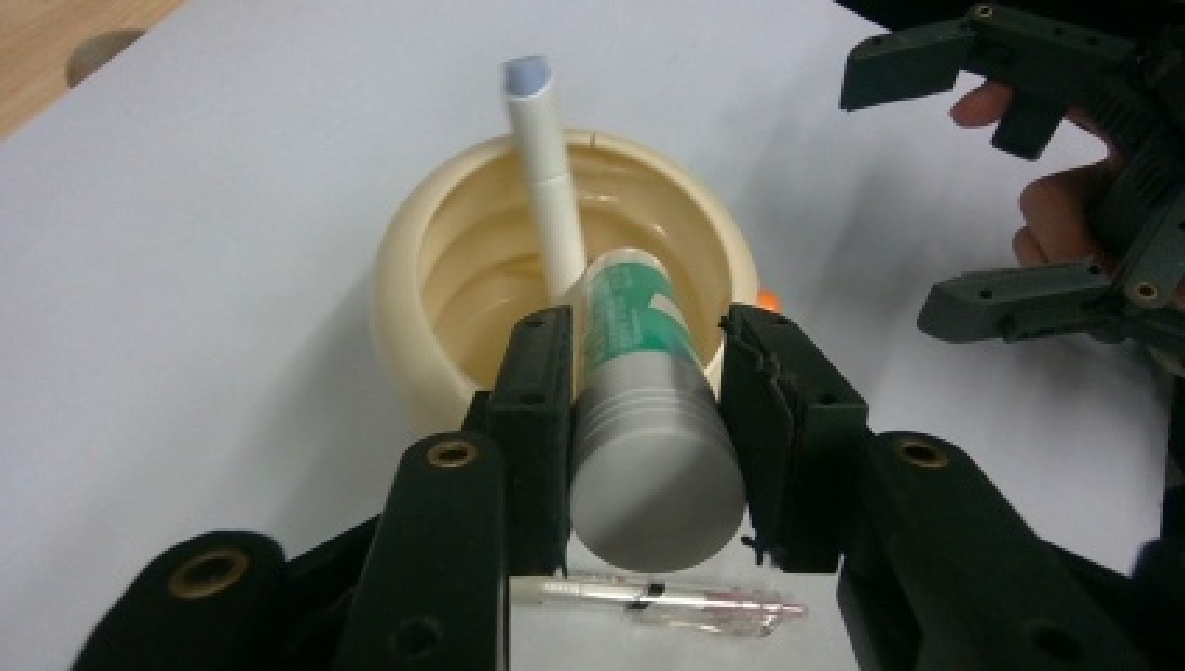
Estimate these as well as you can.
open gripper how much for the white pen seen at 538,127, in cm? About 1.2 cm.
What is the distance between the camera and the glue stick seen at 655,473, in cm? Its depth is about 8.3 cm.
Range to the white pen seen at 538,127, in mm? Roughly 148 mm from the viewpoint.
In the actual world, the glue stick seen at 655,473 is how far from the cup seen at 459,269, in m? ~0.127 m
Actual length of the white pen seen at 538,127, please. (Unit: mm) I make the white pen seen at 538,127 about 59 mm.
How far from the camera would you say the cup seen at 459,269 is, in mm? Close to 193 mm.
